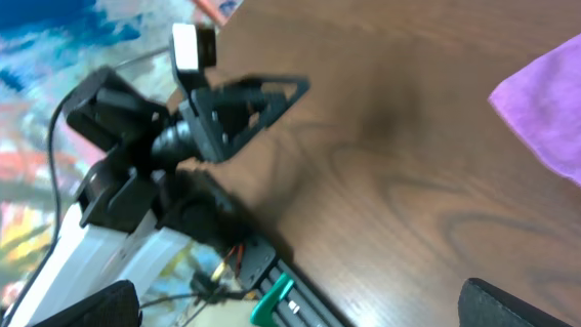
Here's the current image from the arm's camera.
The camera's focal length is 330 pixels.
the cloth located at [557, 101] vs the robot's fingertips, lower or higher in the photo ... Higher.
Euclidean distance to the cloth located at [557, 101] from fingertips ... 40.9 centimetres.
